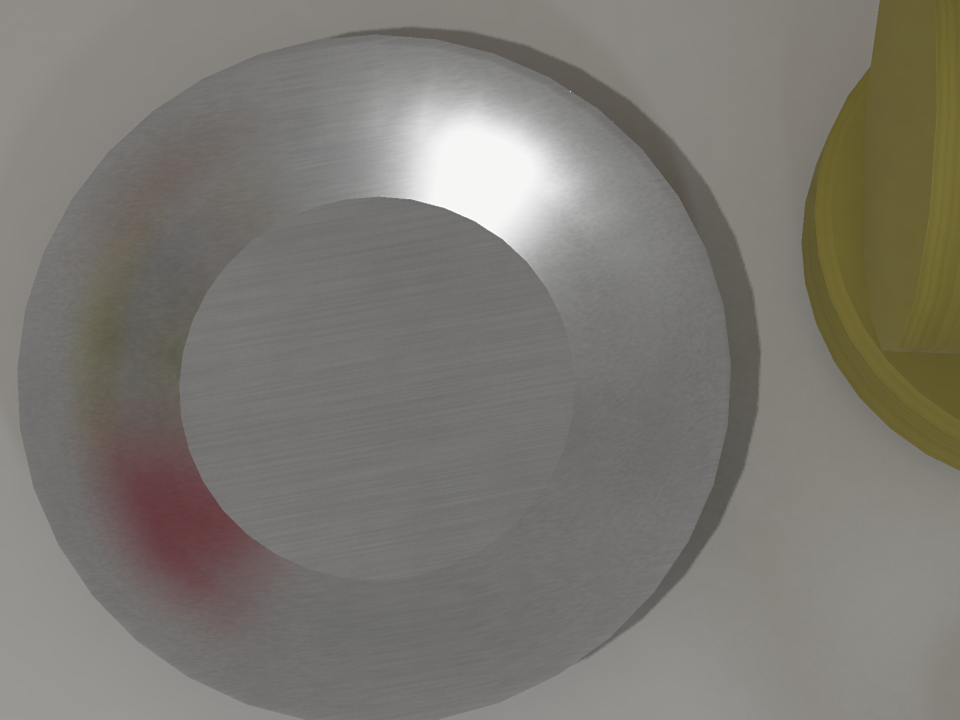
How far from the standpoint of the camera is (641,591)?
651mm

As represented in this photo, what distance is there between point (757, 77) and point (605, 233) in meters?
0.073

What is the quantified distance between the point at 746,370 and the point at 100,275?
188 mm

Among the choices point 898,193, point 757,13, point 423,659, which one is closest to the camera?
point 898,193

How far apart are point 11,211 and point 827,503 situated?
0.253m

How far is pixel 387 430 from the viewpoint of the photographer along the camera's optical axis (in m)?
0.682

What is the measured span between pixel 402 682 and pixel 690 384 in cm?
11.6

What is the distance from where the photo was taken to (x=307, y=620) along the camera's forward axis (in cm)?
66.2

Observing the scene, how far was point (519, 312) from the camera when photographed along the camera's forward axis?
691 millimetres

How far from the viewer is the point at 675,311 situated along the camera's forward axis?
0.677 meters

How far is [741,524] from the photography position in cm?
68.0

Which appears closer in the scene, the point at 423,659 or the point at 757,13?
the point at 423,659

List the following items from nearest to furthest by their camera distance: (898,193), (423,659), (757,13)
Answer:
(898,193) → (423,659) → (757,13)

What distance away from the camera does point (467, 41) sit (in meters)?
0.717

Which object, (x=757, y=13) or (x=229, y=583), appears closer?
(x=229, y=583)

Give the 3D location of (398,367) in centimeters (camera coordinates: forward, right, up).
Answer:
(68.7, -2.4, -0.2)

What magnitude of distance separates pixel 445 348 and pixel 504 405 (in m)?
0.024

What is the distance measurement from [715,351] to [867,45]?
0.381 ft

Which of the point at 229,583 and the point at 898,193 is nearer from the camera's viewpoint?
the point at 898,193

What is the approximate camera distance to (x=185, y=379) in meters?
0.686

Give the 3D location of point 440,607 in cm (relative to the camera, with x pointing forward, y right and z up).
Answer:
(66.5, -1.1, -6.9)

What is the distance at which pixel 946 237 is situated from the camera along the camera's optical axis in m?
0.566

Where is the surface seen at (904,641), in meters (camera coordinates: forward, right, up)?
(0.671, 0.120, -0.079)
